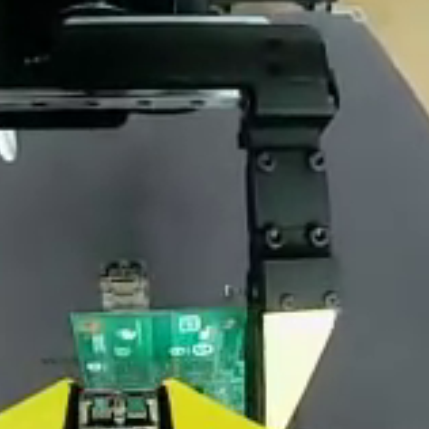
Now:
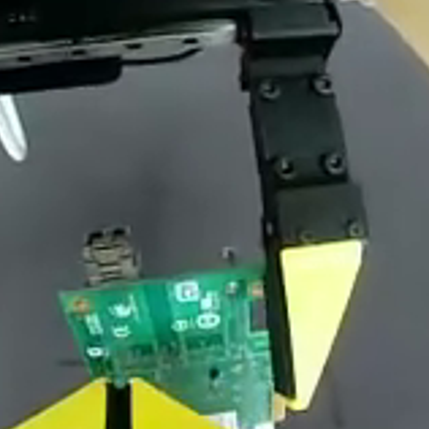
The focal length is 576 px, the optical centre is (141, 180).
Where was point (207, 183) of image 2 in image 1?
[192, 196]
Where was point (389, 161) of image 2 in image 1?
[370, 190]
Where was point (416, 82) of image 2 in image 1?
[403, 111]
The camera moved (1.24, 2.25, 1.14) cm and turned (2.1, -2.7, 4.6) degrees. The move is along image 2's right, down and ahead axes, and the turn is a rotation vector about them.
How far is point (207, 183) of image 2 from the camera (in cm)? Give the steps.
Same point in image 1: (192, 196)
Lens distortion: small
With the camera's turn undone = (192, 196) rotated by (-2.1, 2.7, -4.6) degrees = (222, 212)
Disparity in y = 212 - 183 = 29 px
Pixels from centre = 212 - 180 = 32 px
Depth = (focal length · move down - pixels from centre · move ahead) / disparity = (576 · 2.25 - 32 · 1.14) / 29 = (1296 - 36.48) / 29 = 1259.52 / 29 = 43.4 cm
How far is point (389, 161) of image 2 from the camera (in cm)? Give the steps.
Same point in image 1: (370, 190)
Lens distortion: too large to triangulate
Depth ≈ 41.6 cm
